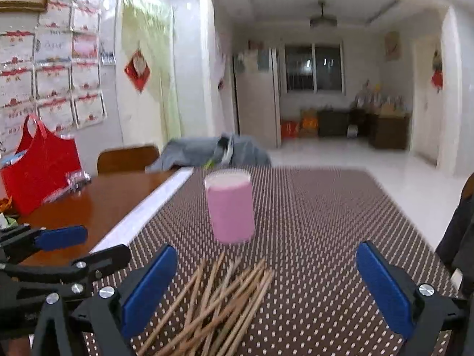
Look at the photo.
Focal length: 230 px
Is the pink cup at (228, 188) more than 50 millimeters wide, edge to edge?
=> yep
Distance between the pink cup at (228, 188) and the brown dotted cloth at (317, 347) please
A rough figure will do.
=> about 26 centimeters
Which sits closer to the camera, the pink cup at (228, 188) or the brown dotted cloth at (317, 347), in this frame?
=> the brown dotted cloth
